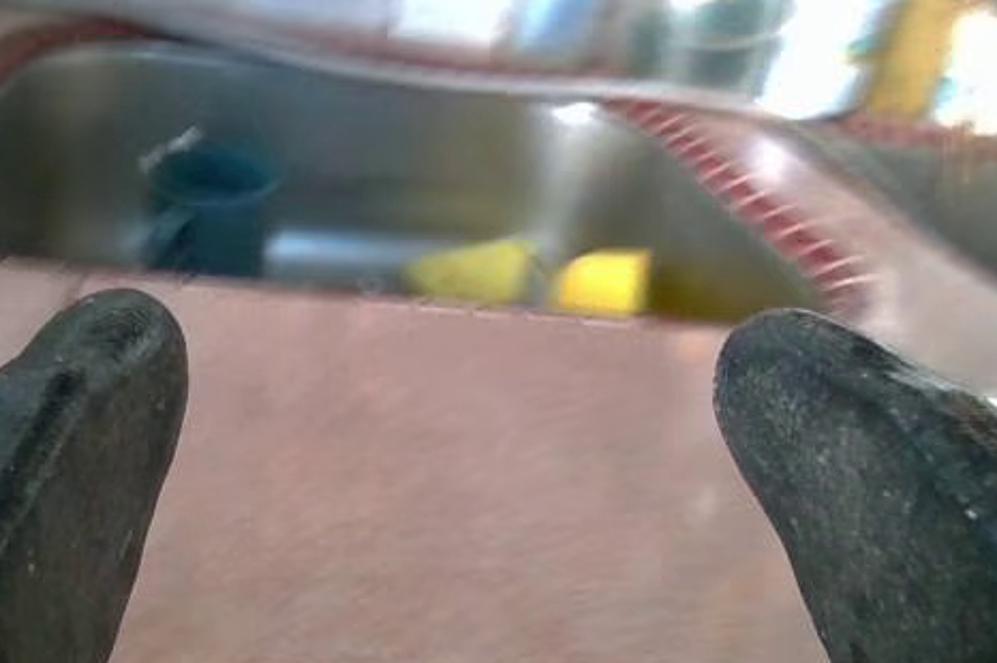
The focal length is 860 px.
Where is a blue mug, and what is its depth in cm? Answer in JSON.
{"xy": [208, 189], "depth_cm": 55.2}
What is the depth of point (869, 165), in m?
0.654
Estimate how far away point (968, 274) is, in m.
0.400
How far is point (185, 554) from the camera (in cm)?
17.7
